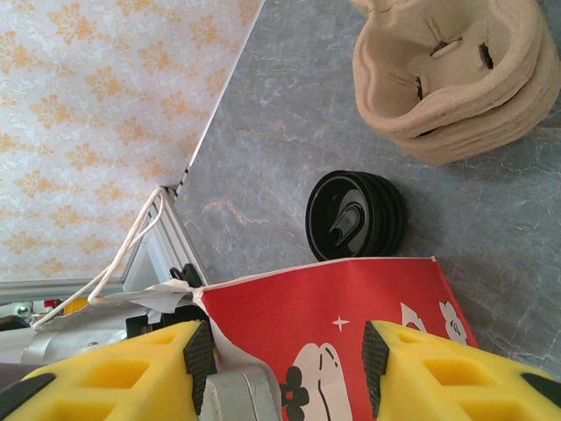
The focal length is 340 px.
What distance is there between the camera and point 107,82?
0.560 meters

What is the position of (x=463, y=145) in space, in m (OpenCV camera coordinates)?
(0.117, -0.041, 0.222)

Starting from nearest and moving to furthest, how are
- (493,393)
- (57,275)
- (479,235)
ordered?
1. (493,393)
2. (479,235)
3. (57,275)

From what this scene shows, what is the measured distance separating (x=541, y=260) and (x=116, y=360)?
0.284 metres

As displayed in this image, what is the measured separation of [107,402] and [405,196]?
0.311m

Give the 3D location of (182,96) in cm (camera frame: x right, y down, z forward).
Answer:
(-19.0, -20.9, 63.9)

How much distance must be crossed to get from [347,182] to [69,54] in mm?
476

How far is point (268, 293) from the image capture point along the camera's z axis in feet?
0.605

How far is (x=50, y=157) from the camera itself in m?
0.588

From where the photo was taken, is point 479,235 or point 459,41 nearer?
point 459,41

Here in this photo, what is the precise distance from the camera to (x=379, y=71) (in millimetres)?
237

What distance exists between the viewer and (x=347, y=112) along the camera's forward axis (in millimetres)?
387

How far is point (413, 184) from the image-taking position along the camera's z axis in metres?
0.323

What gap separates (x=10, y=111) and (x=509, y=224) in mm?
663

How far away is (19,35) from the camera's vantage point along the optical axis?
46.8 centimetres

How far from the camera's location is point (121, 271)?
2.707 feet

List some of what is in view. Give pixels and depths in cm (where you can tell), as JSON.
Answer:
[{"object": "bench", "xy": [289, 105], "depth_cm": 46.0}, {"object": "red-and-white paper bag", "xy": [351, 299]}]

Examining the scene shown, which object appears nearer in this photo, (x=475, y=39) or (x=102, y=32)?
(x=475, y=39)
